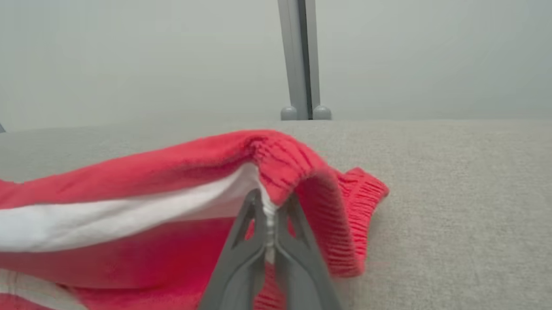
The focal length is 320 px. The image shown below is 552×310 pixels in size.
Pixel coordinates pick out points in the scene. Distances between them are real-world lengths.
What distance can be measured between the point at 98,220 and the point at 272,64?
0.618m

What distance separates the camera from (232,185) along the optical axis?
0.106 metres

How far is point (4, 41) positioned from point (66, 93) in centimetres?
19.6

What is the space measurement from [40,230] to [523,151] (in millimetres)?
360

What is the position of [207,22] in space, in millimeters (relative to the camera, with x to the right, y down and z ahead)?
(-143, -276, 677)

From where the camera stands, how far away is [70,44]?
0.779 m

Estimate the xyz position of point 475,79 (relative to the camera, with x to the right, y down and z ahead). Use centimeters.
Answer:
(37.1, -14.0, 61.4)

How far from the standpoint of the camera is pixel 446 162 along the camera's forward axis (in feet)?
0.941

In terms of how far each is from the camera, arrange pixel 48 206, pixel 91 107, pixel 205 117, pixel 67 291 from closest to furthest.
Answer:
pixel 48 206 < pixel 67 291 < pixel 205 117 < pixel 91 107

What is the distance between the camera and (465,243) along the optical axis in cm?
20.9

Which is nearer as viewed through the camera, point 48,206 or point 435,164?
point 48,206

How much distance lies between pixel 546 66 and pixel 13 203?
755 mm

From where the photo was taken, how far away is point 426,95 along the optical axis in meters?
0.653

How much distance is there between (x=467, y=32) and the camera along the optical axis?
57.6cm

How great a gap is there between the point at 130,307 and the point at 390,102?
2.061 ft

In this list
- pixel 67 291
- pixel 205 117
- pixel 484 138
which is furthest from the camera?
pixel 205 117

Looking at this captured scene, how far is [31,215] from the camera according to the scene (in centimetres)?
13.1

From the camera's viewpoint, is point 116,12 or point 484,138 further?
point 116,12

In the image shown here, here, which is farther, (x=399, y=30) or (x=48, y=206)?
(x=399, y=30)

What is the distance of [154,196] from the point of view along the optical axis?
11.5cm

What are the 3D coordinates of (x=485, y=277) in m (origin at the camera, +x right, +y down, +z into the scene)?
(0.122, 0.071, 0.187)

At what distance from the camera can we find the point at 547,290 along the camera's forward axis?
17.7cm

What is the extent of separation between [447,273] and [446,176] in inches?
3.99
